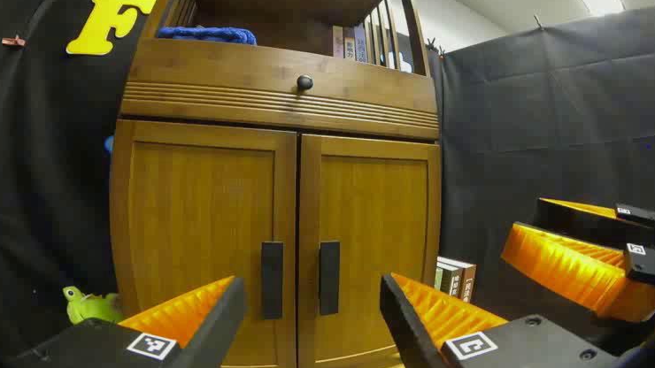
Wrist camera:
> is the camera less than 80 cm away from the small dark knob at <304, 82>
yes
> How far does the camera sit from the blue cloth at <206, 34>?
The blue cloth at <206, 34> appears at a camera distance of 41.7 cm.
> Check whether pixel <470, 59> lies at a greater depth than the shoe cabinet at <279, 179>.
yes
